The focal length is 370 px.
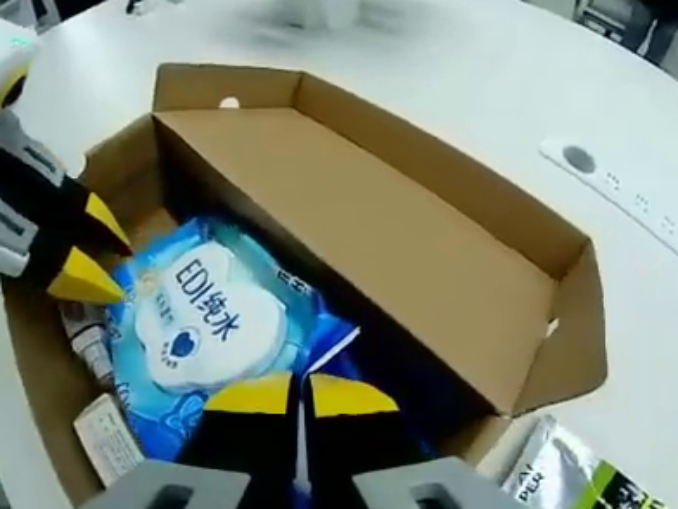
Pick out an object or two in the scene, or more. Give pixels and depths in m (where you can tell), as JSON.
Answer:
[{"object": "box", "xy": [438, 255], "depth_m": 0.198}, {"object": "pack", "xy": [199, 319], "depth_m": 0.171}, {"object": "green sachet", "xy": [594, 497]}]

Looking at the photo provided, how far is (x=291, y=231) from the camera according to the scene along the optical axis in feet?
0.543

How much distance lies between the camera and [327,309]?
15.8 centimetres

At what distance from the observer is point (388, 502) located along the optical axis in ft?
0.179

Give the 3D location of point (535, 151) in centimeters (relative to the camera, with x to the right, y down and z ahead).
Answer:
(20.6, -10.0, 32.8)

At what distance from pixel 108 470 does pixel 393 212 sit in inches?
8.40

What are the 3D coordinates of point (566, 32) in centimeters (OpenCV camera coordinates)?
(50.2, -44.4, 55.3)

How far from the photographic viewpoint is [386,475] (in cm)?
6.2

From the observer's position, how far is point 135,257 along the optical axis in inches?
8.41

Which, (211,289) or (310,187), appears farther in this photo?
(310,187)

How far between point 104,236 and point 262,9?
0.632 meters

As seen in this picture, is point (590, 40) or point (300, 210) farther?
point (590, 40)

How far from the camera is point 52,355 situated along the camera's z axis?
0.532 ft

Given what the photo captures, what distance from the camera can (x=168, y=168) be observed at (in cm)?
26.6

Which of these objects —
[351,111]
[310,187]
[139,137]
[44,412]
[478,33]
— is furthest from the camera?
[478,33]

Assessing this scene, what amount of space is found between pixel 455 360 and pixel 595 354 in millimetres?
57

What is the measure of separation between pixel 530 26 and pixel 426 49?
31.1cm

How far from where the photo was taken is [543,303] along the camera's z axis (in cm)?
19.6
